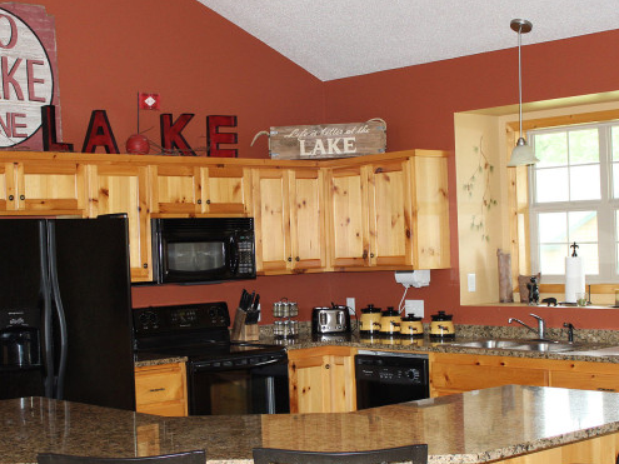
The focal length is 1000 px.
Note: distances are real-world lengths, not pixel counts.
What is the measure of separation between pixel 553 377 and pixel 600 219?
4.61ft

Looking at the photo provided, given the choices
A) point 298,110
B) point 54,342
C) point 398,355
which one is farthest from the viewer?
point 298,110

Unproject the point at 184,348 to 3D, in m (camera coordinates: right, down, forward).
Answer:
(-0.78, 0.72, 6.19)

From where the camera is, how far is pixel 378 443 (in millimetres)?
2944

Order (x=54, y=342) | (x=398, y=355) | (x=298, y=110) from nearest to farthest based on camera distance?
(x=54, y=342) → (x=398, y=355) → (x=298, y=110)

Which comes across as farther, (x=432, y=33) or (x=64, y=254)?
(x=432, y=33)

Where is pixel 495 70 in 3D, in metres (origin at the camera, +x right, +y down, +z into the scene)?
(1.15, -1.00, 6.30)

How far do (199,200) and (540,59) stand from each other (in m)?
2.22

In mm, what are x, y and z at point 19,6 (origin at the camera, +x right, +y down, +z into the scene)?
(-1687, -1309, 5804)

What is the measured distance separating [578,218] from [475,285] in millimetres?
771

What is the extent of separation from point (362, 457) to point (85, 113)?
409cm

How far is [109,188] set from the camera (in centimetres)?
570

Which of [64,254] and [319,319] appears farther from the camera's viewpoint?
[319,319]

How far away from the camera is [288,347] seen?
6.15 meters

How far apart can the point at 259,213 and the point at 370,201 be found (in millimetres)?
729

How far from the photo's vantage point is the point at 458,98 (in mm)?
6494

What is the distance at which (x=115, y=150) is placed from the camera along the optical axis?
19.3 feet

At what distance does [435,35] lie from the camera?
6.32 meters

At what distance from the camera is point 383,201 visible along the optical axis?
6.49 m

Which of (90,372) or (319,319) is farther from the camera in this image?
(319,319)

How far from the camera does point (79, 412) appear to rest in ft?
12.2

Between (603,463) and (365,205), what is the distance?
317cm

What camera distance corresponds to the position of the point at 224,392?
5792mm
